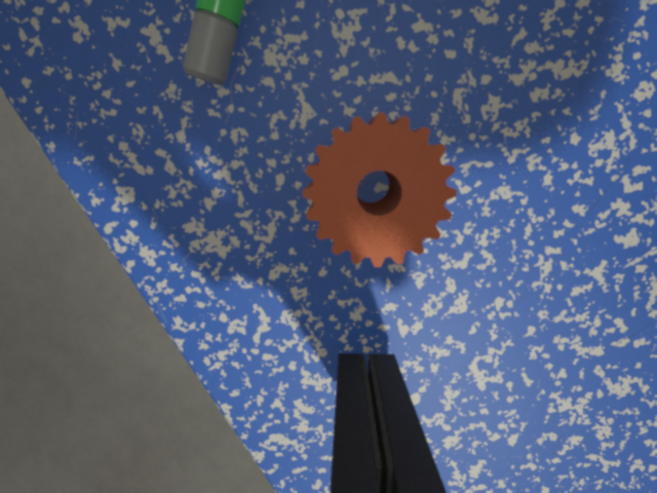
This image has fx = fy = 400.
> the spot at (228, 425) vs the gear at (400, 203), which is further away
The spot at (228, 425)
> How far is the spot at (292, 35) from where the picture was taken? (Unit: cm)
9.8 centimeters
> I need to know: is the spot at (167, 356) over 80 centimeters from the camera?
Yes
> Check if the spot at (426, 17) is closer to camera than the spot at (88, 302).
Yes
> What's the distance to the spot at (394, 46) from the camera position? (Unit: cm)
9.8 centimeters
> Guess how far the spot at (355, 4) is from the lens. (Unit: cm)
9.6 centimeters
